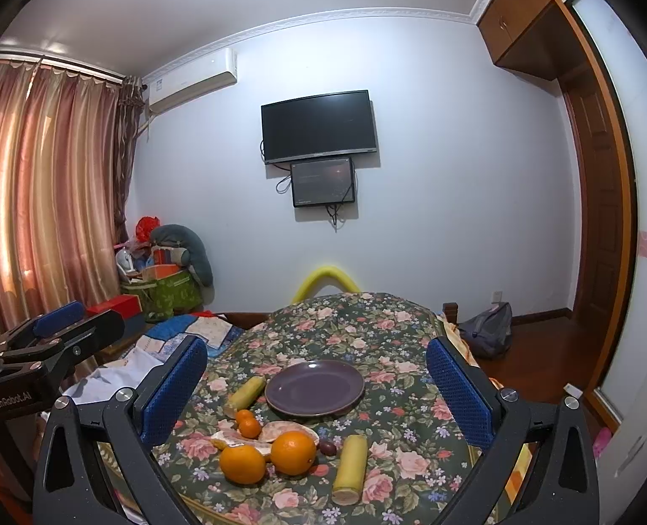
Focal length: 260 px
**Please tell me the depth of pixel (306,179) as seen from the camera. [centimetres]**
about 157.6 centimetres

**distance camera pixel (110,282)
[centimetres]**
about 142.5 centimetres

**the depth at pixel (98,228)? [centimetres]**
about 137.7 centimetres

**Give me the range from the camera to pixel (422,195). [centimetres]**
about 156.2 centimetres

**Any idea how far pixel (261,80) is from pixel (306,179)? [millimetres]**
about 890 millimetres

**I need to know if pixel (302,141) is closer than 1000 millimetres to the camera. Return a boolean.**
false

